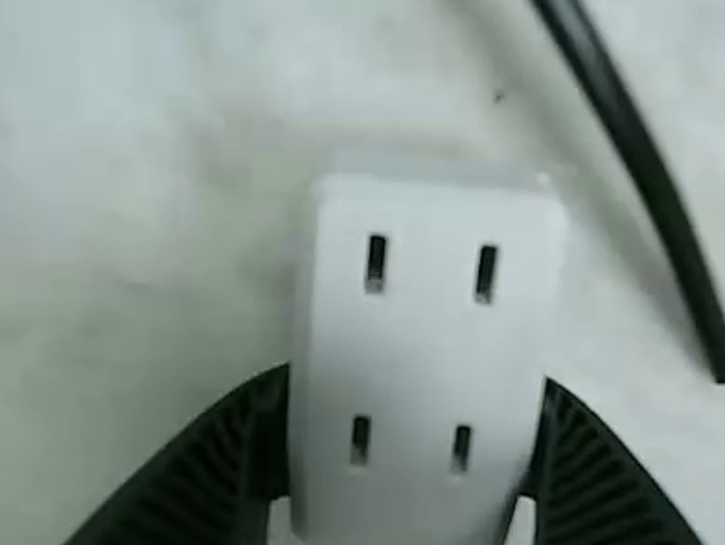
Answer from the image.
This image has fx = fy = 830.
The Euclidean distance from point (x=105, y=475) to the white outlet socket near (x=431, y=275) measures 4.2 inches.
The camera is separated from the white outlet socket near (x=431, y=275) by 4.2 inches.
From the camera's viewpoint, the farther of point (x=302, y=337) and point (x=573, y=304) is point (x=573, y=304).
